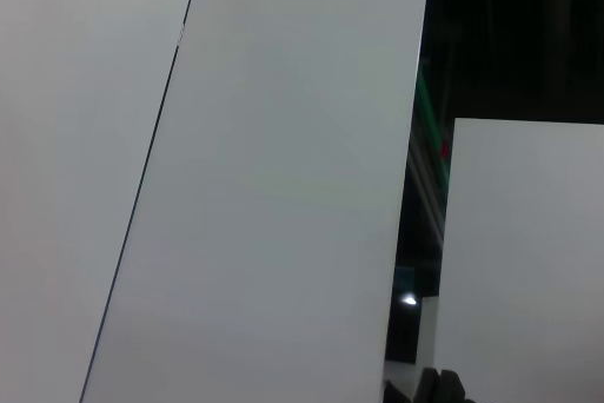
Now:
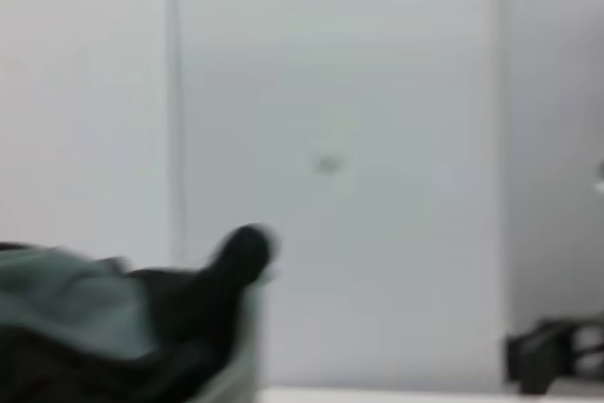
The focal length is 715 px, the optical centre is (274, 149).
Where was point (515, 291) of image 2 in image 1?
out of view
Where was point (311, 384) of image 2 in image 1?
out of view
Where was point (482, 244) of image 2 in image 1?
out of view
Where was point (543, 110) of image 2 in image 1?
out of view
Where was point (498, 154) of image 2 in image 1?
out of view
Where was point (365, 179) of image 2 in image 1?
out of view
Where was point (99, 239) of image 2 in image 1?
out of view
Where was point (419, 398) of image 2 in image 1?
out of view
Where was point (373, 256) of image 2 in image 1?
out of view
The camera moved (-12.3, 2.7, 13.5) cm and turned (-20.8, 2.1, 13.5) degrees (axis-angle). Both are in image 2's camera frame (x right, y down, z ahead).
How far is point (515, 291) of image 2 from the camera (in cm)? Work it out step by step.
Match in image 1: out of view, so can't triangulate
Depth by eye ≈ 86.1 cm
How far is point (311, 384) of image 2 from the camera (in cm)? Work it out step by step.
Match in image 1: out of view, so can't triangulate
Depth by eye ≈ 89.3 cm
